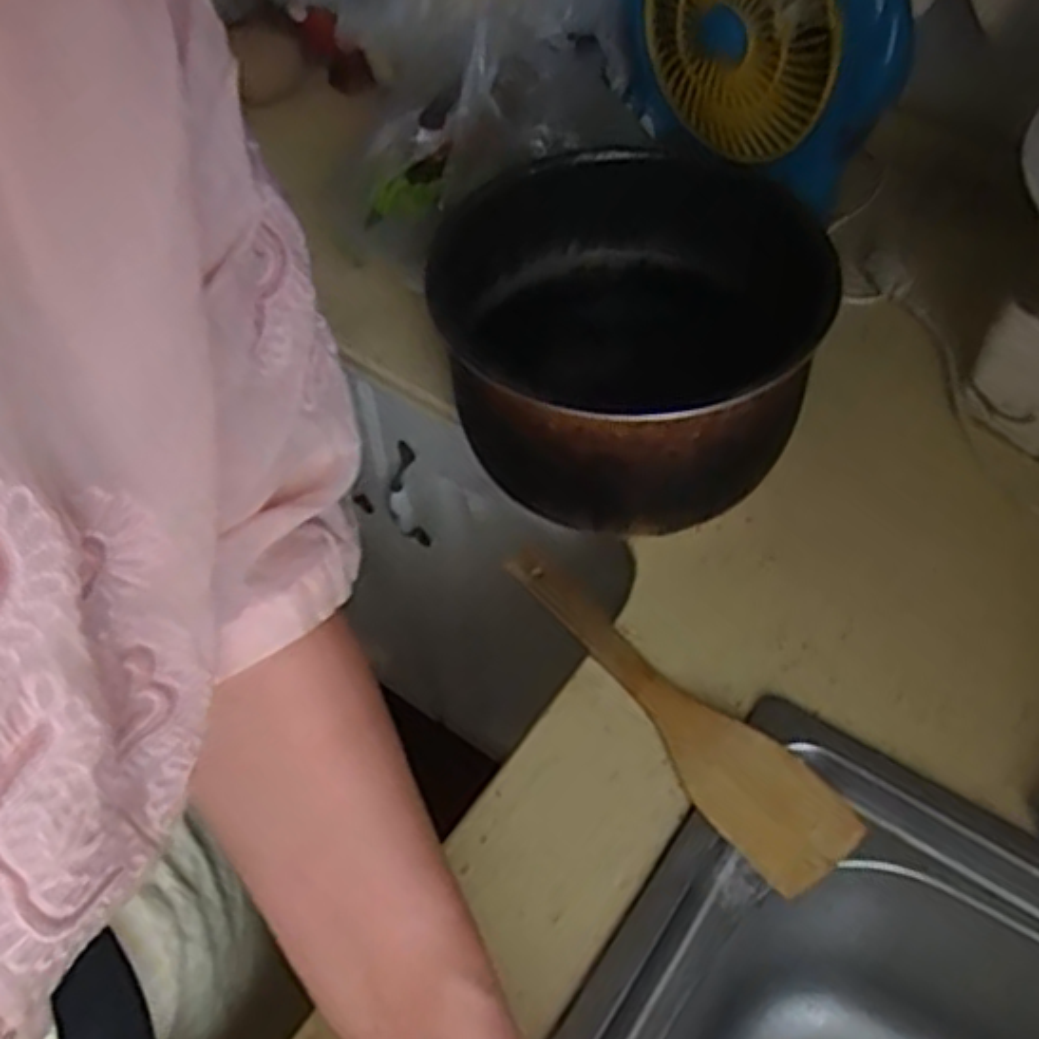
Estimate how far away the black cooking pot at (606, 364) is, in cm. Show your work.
Endpoints: (426, 304), (840, 304)
Actual size ~ 26.0 cm
Size in the image = 840 - 426 = 414 px
Focal length ~ 1070 px
Distance = focal length * actual size / size in the image = 1070 * 26.0 / 414 = 67.2 cm
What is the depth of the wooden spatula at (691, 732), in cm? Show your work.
Endpoints: (519, 556), (834, 868)
Actual size ~ 24.0 cm
Size in the image = sqrt((834 - 519)**2 + (868 - 556)**2) = 443 px
Distance = focal length * actual size / size in the image = 1070 * 24.0 / 443 = 58.0 cm
